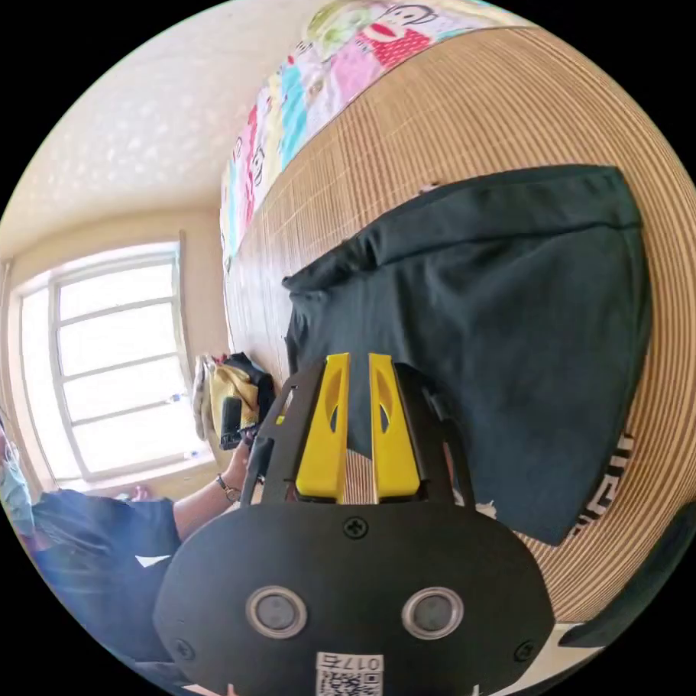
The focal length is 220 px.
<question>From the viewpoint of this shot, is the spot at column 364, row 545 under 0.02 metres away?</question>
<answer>no</answer>
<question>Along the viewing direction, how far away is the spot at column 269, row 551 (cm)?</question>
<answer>3.5 centimetres, roughly.</answer>
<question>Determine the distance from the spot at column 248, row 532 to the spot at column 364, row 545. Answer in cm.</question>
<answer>Estimated: 2.9 centimetres.</answer>
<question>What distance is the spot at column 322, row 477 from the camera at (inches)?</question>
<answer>It's about 2.4 inches away.</answer>
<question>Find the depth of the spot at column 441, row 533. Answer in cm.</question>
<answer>Depth: 3.8 centimetres.</answer>
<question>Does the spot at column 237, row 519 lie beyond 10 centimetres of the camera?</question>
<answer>no</answer>
